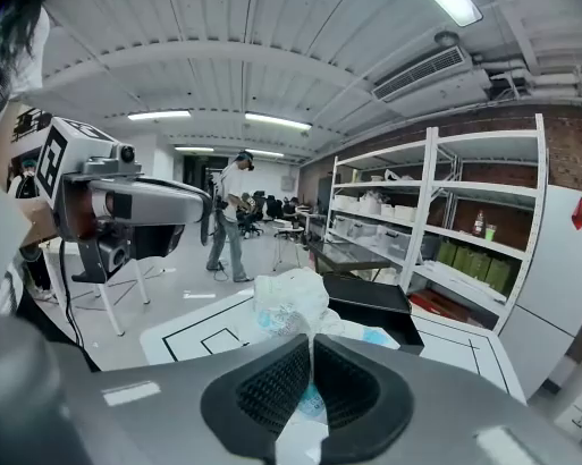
Operator: How far from the camera would you say pixel column 216, row 278 is, in m? Number only.
Robot: 2.23
Operator: Measure pixel column 216, row 278 to pixel column 379, row 95, straight line. [m] Number only.
Robot: 3.30
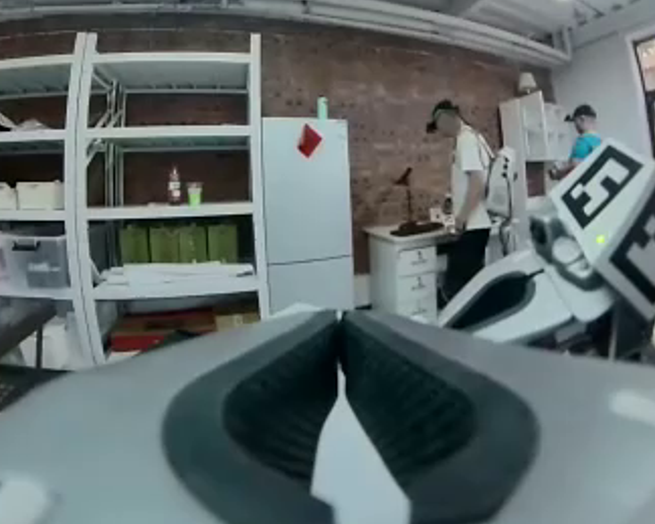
Operator: How far from the camera would you say pixel column 182, row 320 is, in m? Number only.
Robot: 2.02
Operator: Measure pixel column 417, row 223 to pixel column 518, row 63, straight line. [m] Number only.
Robot: 2.64
